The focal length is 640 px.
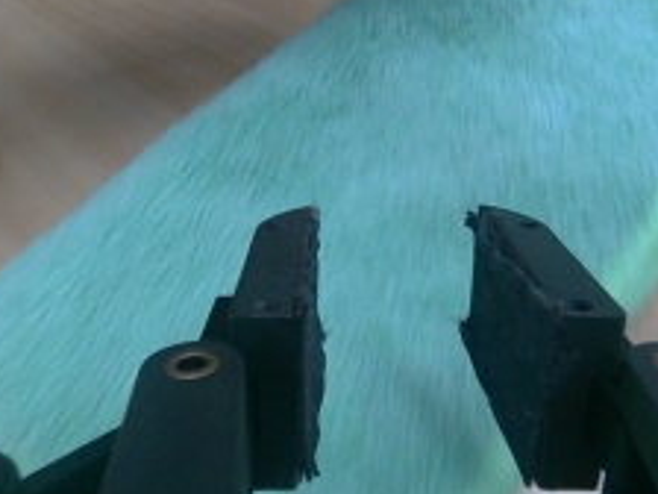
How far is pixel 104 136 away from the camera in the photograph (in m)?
0.212

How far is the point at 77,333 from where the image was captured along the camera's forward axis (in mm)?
168

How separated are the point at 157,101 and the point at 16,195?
2.16 inches

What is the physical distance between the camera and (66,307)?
173mm

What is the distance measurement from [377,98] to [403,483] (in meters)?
0.116

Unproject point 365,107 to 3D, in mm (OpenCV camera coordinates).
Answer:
(12, -44, 197)

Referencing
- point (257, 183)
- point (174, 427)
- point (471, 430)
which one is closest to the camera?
point (174, 427)

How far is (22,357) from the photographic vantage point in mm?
166

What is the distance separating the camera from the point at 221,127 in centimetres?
20.5

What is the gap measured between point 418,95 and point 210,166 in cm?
6.8

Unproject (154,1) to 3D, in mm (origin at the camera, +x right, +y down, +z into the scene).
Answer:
(-71, -100, 257)

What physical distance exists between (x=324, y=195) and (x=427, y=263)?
0.037m

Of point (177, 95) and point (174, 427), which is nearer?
point (174, 427)

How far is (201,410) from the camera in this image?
63 millimetres

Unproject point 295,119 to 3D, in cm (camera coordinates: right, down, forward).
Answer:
(-1.1, -4.1, 20.1)

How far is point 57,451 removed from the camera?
148 millimetres

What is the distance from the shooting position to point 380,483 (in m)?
0.134

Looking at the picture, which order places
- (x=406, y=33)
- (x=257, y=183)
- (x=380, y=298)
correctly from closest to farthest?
1. (x=380, y=298)
2. (x=257, y=183)
3. (x=406, y=33)

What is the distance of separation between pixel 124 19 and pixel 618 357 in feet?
0.779

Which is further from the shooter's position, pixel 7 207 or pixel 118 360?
pixel 7 207

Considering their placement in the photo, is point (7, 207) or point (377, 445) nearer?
point (377, 445)

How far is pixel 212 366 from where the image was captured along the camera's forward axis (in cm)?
7.1
